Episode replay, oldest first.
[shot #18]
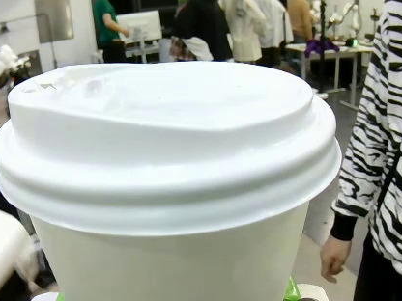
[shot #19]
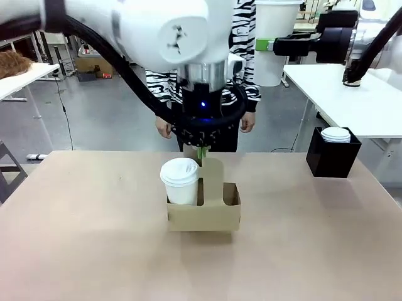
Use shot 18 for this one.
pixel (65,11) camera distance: 5.44 meters
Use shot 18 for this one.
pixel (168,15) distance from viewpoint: 6.16 meters
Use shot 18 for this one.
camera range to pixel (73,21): 5.57 meters
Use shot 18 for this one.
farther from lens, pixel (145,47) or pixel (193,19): pixel (145,47)
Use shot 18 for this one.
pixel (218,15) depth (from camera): 2.91 meters
